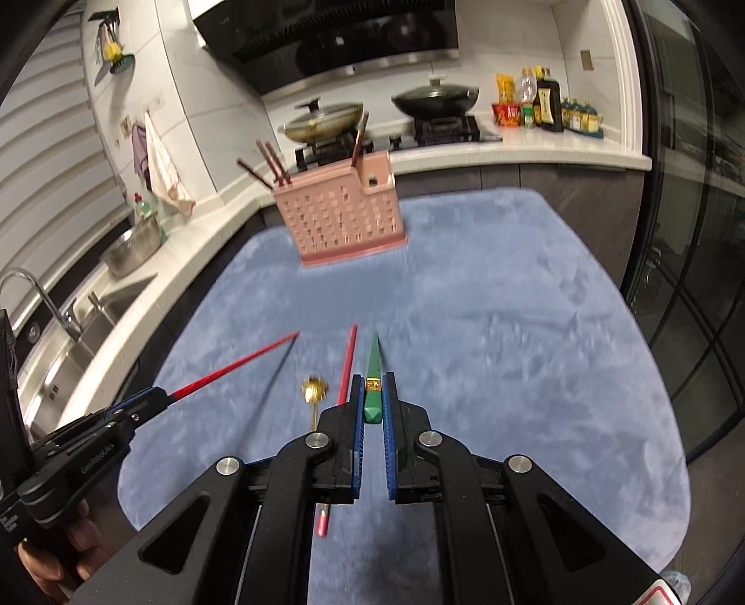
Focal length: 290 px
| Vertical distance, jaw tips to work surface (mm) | 131 |
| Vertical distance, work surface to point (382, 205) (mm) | 76 |
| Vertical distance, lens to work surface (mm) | 243 |
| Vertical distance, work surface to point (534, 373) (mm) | 0 |
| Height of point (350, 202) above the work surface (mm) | 95 |
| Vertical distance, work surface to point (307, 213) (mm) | 95 |
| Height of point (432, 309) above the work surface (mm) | 0 |
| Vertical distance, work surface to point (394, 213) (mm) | 57 |
